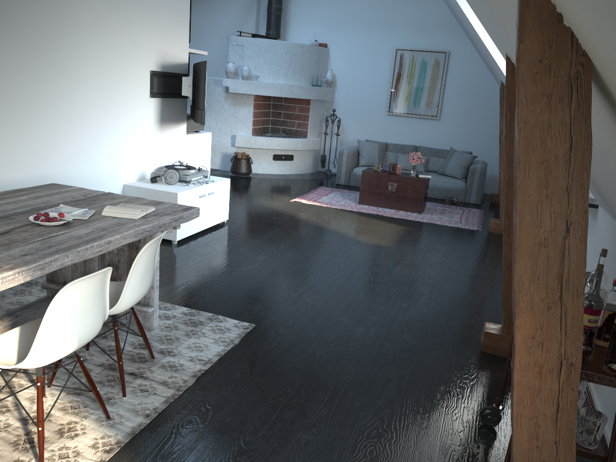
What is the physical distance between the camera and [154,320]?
3320mm

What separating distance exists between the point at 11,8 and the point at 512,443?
4.05 metres

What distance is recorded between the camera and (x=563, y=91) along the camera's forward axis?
115 cm

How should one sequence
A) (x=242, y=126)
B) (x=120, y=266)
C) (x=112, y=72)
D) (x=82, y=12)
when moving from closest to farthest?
(x=120, y=266)
(x=82, y=12)
(x=112, y=72)
(x=242, y=126)

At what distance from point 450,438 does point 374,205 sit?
5295 mm

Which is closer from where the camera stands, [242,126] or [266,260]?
[266,260]

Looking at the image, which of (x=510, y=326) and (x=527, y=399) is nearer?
(x=527, y=399)

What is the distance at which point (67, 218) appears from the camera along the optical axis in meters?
2.75

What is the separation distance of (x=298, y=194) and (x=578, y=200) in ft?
22.8

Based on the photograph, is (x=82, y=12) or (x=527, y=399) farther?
(x=82, y=12)

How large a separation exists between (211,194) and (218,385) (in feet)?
9.96

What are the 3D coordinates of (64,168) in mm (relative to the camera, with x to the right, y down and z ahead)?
(-2008, -519, 4403)

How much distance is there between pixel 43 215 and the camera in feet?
8.95

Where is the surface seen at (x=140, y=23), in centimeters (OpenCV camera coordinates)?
(-157, -194, 500)

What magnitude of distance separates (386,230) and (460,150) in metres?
4.03

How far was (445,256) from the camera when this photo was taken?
5.53 metres

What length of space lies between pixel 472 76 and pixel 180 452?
28.4ft

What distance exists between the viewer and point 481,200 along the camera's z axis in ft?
28.2

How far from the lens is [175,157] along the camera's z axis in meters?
5.94

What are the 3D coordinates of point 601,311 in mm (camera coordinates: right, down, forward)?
(1104, 304, 2005)

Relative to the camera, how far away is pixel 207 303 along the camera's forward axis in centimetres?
384

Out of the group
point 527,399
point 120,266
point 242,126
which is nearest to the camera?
point 527,399

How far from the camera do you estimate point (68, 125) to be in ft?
14.3
